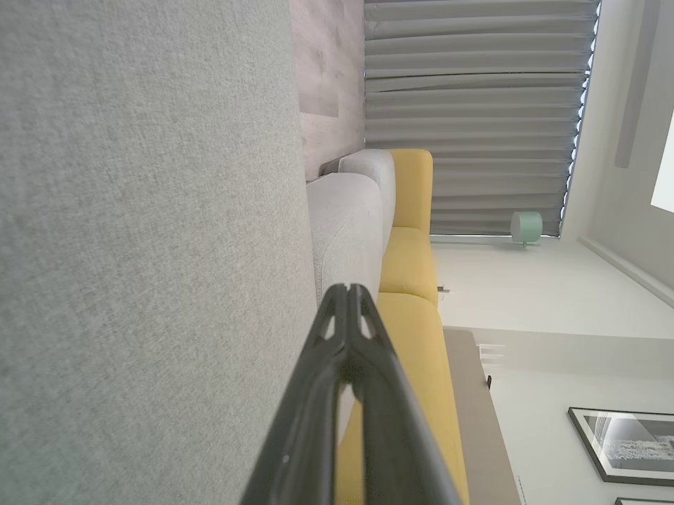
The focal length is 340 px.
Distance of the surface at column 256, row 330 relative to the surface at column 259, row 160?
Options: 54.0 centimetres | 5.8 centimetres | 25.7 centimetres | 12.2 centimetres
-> 12.2 centimetres
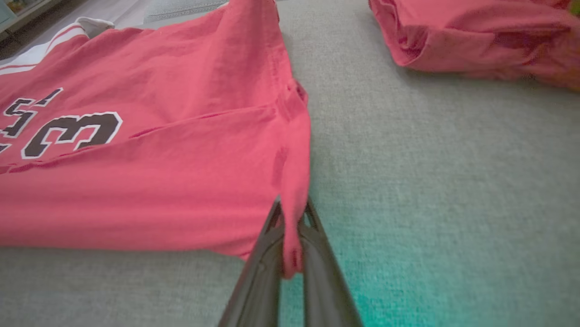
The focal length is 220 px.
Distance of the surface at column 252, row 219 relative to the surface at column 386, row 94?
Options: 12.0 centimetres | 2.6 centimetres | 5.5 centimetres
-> 12.0 centimetres
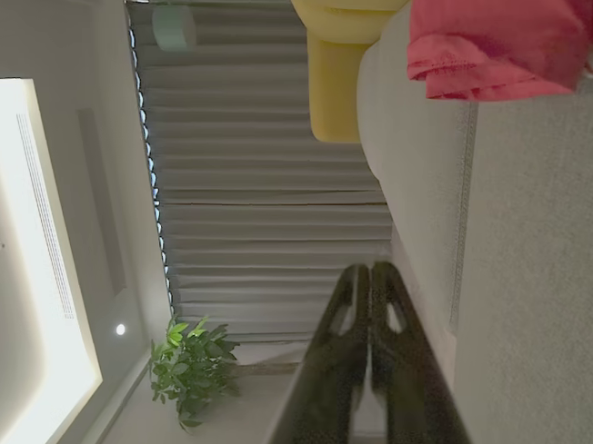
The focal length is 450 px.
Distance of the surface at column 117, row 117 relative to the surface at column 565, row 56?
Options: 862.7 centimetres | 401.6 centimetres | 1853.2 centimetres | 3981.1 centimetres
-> 401.6 centimetres
